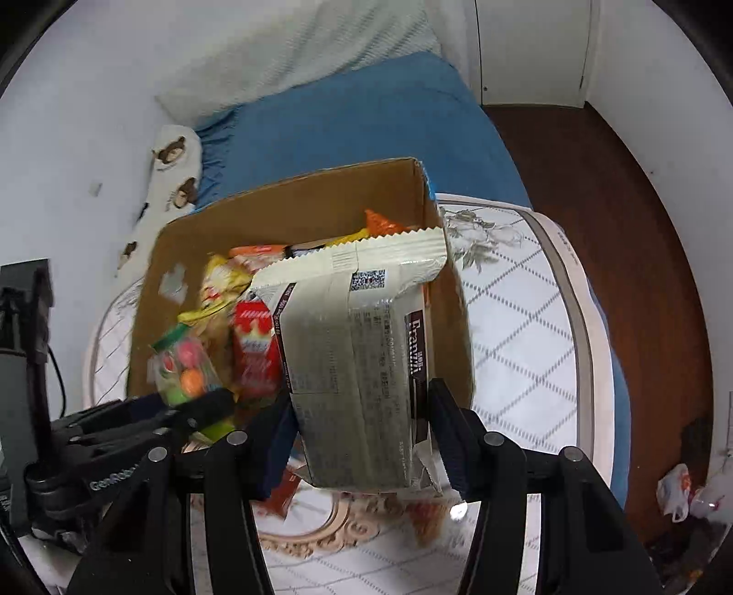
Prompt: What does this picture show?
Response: It shows a black gripper holding a cream packet over a cardboard box of snacks in a room with a blue bed.

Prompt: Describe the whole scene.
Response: A black gripper is holding a cream-coloured packet above an open cardboard box that contains colourful snack packets. The box sits on a white patterned surface, with a blue bed behind it. A dark brown floor and white walls are visible around the bed.

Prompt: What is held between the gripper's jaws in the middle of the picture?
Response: A cream-coloured packet

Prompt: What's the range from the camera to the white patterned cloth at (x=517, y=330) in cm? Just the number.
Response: 28.4

